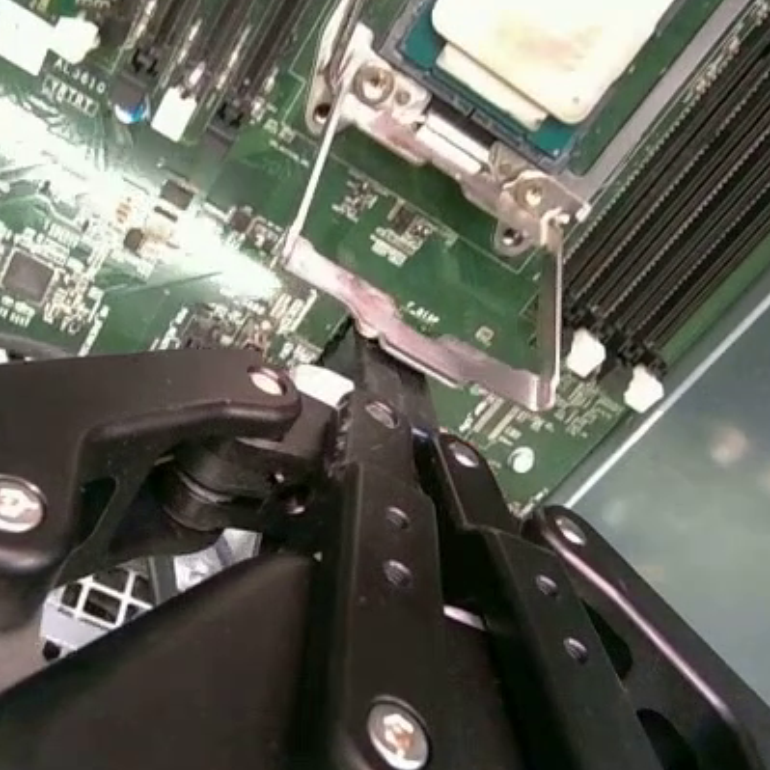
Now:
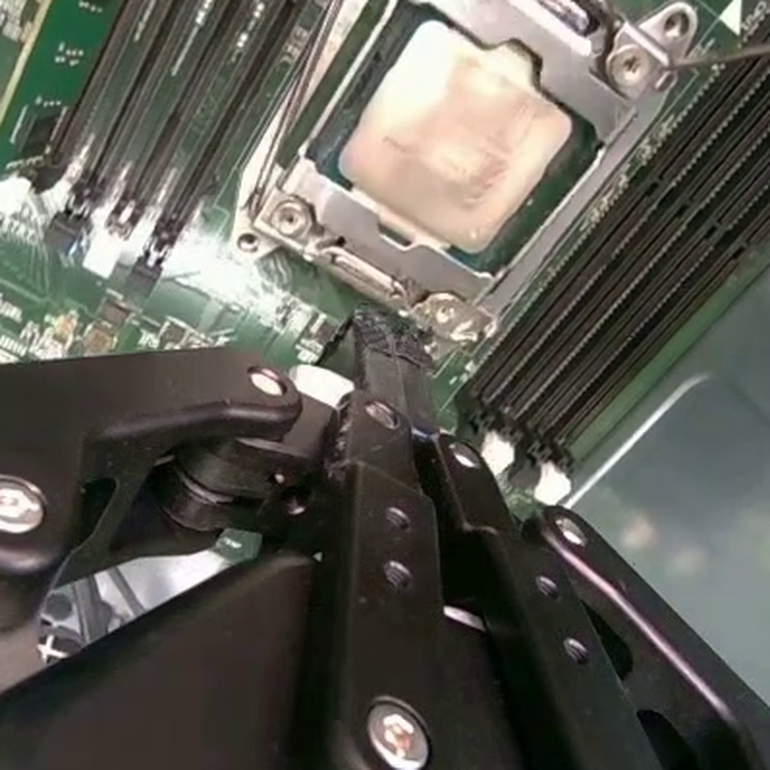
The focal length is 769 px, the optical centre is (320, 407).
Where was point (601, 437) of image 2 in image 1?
[691, 342]
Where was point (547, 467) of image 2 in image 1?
[638, 370]
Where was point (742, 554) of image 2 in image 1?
out of view
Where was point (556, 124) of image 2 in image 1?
out of view
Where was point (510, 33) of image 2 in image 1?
out of view
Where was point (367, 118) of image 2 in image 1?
out of view
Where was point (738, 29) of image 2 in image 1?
out of view
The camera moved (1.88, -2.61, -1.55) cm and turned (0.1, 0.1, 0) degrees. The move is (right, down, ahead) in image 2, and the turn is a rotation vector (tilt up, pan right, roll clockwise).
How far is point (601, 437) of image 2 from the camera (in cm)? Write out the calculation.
Same point in image 1: (691, 342)
Lens distortion: small
Without the rotation = (691, 342) rotated by (-0.1, -0.1, 0) degrees = (689, 343)
Parallax in y = 343 − 437 = -94 px
Pixels from centre = 343 − 407 = -64 px
Depth = (focal length × move down − pixels from centre × move ahead) ÷ parallax = (769 × (-2.61) − (-64) × (-1.55)) ÷ (-94) = (-2007.09 − 99.2) ÷ (-94) = -2106.29 ÷ (-94) = 22.4 cm
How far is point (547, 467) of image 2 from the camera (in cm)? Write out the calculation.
Same point in image 1: (638, 370)
Lens distortion: small
Without the rotation = (638, 370) rotated by (-0.1, -0.1, 0) degrees = (636, 371)
Parallax in y = 371 − 467 = -96 px
Pixels from centre = 371 − 407 = -36 px
Depth = (focal length × move down − pixels from centre × move ahead) ÷ parallax = (769 × (-2.61) − (-36) × (-1.55)) ÷ (-96) = (-2007.09 − 55.8) ÷ (-96) = -2062.89 ÷ (-96) = 21.5 cm
